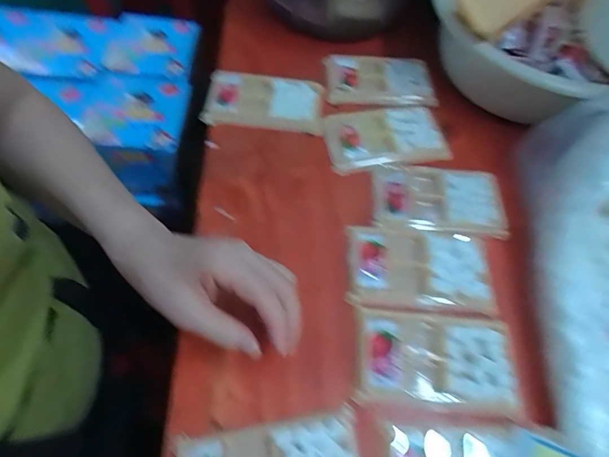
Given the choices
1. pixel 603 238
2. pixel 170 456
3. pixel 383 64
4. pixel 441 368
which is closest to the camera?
pixel 170 456

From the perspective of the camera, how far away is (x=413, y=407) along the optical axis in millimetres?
314

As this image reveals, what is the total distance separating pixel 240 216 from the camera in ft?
1.308

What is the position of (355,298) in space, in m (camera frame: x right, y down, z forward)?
(0.047, 0.064, 0.358)

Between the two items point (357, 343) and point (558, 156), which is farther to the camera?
point (558, 156)

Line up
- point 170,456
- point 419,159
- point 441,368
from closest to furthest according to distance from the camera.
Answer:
point 170,456
point 441,368
point 419,159

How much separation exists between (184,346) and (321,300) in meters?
0.127

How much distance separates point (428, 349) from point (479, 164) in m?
0.252

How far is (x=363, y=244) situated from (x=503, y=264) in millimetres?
155

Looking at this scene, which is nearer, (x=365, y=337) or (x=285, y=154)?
(x=365, y=337)

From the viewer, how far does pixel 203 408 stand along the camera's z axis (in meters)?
0.311

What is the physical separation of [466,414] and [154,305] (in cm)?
26.0

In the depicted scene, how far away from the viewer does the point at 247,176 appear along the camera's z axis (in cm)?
41.8

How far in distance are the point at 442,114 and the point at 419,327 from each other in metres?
0.294

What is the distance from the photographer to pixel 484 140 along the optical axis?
484 mm

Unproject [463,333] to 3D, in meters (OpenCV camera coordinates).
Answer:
(0.142, 0.093, 0.343)

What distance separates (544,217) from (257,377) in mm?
319

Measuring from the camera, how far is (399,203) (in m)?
0.407

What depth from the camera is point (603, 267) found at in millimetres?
364

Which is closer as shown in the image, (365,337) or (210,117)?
(365,337)

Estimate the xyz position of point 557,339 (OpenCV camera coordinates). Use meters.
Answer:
(0.212, 0.094, 0.324)

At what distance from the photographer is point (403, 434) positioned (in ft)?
1.006

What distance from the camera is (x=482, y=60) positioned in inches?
16.31
